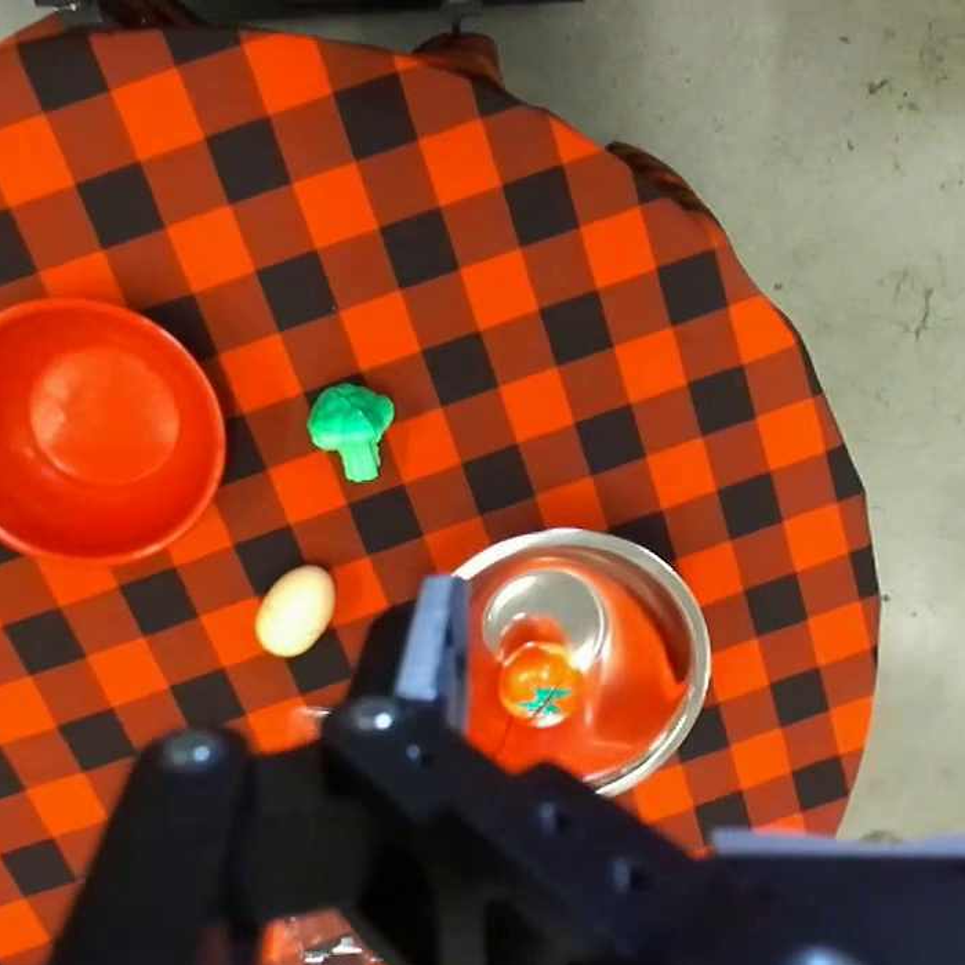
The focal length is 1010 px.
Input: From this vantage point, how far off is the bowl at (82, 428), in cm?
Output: The depth is 63.7 cm.
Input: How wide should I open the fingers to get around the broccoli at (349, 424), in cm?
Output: Approximately 4.9 cm.
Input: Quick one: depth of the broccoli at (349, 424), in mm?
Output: Close to 602 mm.
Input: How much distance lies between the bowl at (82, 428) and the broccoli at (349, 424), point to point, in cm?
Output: They're about 17.8 cm apart.
